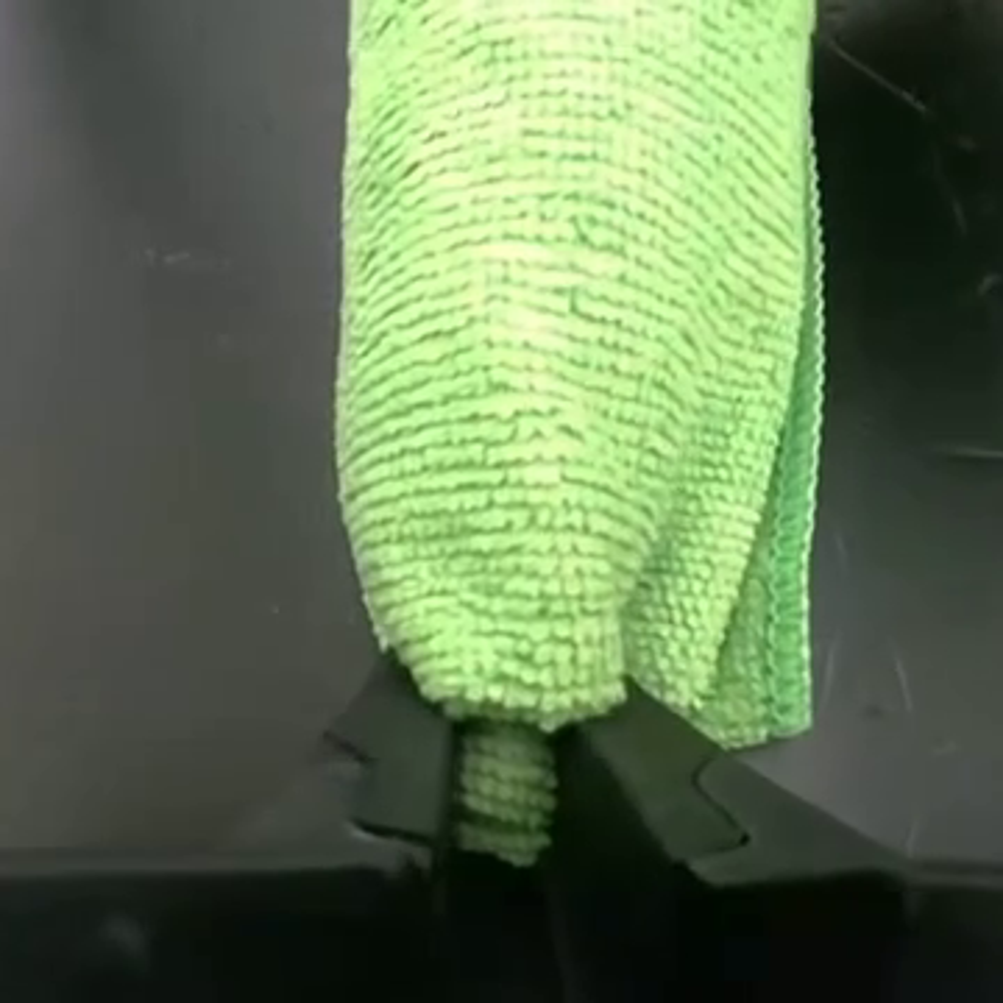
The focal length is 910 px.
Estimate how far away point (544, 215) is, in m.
0.090
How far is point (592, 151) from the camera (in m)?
0.090
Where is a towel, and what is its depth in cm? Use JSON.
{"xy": [594, 363], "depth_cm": 9.0}
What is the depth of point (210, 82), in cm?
14.3
